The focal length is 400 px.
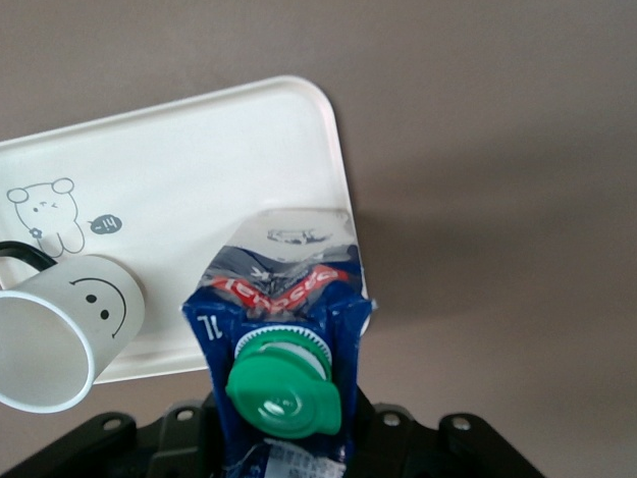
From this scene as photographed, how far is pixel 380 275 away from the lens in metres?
0.326

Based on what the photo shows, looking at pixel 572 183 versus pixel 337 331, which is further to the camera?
pixel 572 183

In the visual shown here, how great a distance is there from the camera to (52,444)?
0.335 feet

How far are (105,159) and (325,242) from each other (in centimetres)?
21.9

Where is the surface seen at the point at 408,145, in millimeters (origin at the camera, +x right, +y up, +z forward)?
(67, 70, 296)

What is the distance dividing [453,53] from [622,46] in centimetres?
11.3

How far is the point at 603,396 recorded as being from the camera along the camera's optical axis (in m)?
0.344

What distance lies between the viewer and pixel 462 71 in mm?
279

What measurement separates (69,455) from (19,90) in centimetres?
31.1

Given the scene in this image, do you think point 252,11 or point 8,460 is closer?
point 252,11

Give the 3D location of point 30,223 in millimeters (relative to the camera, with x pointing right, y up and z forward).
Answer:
(-244, 13, 330)

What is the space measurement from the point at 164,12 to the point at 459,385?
38.3 cm

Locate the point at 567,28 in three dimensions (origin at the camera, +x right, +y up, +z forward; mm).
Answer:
(169, 144, 267)

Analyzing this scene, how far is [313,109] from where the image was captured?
0.943 feet

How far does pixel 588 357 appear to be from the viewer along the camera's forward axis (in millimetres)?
335

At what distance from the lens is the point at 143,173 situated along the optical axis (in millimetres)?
312

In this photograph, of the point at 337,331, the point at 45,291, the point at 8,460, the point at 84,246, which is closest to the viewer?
the point at 337,331

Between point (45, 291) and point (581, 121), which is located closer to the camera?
point (45, 291)

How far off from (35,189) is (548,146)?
1.327ft

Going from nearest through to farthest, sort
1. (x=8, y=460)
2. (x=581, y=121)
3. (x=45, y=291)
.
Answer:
(x=45, y=291), (x=581, y=121), (x=8, y=460)

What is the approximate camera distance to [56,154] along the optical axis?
1.023 feet

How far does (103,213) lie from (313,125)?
188mm

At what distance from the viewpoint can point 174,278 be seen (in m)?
0.338
